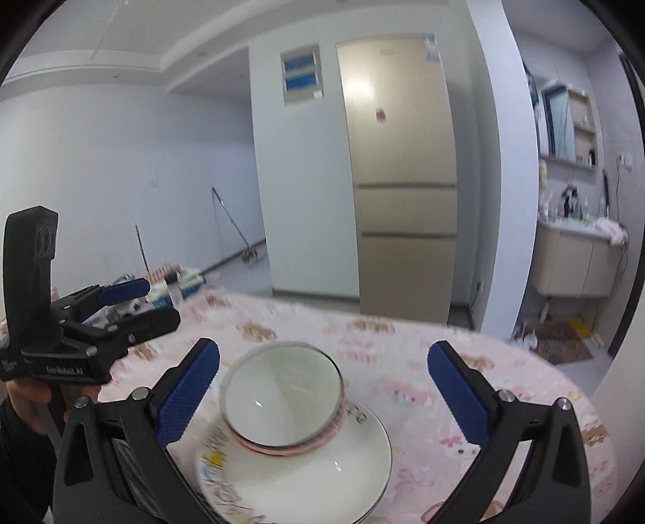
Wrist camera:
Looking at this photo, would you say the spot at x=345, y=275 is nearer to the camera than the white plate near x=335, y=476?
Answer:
no
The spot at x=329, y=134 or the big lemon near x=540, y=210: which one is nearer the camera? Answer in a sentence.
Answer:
I don't see a big lemon.
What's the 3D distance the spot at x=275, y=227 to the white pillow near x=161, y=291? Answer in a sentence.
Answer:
I can't see the white pillow here.
